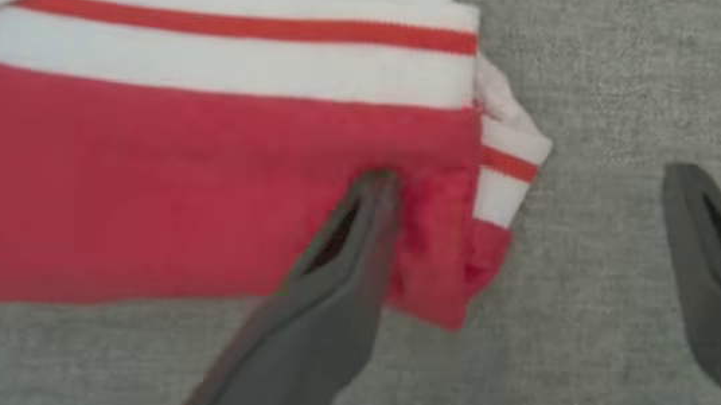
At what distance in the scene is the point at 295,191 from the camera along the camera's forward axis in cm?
11.8

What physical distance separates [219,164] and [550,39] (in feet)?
0.204

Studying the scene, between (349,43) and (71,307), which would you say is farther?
(71,307)

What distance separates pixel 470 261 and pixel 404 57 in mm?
36

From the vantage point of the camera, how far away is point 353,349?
8.7cm

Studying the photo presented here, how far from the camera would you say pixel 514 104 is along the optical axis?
0.114 m

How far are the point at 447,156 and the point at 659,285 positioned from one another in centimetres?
4.4

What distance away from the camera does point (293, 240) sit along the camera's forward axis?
11.8cm

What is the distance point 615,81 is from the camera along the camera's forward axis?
0.371ft

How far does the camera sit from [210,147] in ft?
0.388

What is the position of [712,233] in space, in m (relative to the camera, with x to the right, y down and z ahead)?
(0.047, 0.005, 0.083)

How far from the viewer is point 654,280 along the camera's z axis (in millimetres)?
110

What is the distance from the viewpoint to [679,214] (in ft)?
0.299

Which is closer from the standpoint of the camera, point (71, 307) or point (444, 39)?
point (444, 39)

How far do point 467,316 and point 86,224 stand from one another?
2.66 inches

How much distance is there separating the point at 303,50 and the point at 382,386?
5.9 cm

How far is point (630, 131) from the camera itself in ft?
0.367

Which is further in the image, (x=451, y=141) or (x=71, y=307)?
(x=71, y=307)

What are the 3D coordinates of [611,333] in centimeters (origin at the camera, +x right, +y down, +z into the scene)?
(4.3, 2.3, 11.1)

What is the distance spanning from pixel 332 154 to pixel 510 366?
0.047m

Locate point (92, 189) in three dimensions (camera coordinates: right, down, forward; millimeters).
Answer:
(-45, -3, 126)
